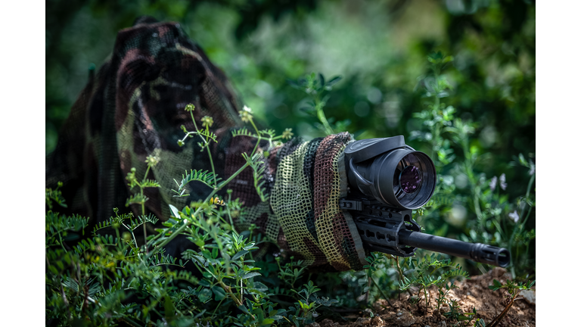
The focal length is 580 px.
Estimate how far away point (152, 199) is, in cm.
87.7
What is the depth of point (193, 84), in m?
1.000
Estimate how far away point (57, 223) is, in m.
0.708
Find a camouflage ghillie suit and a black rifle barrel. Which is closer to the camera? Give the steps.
Camouflage ghillie suit: pixel (153, 126), depth ≈ 93.2 cm
Black rifle barrel: pixel (457, 247), depth ≈ 65.5 cm
Comparison: 65.5 < 93.2
Closer to the camera: black rifle barrel
